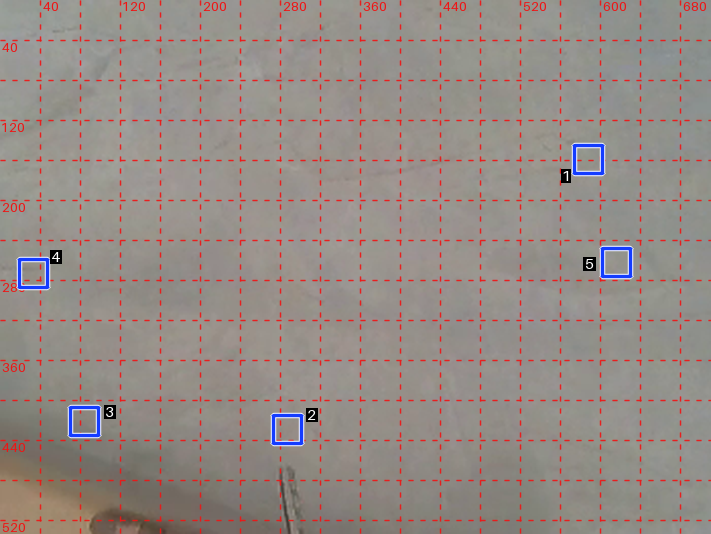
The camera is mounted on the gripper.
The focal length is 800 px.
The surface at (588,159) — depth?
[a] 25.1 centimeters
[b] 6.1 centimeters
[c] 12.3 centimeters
[a]
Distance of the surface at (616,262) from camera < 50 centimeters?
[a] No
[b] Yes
[b]
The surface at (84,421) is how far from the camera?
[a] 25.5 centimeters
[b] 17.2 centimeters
[a]
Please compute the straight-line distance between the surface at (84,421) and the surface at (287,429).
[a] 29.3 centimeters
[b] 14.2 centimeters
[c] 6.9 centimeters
[c]
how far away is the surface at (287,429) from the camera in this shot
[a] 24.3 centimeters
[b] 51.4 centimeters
[a]
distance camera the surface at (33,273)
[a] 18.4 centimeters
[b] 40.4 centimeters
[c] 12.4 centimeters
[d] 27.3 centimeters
[d]
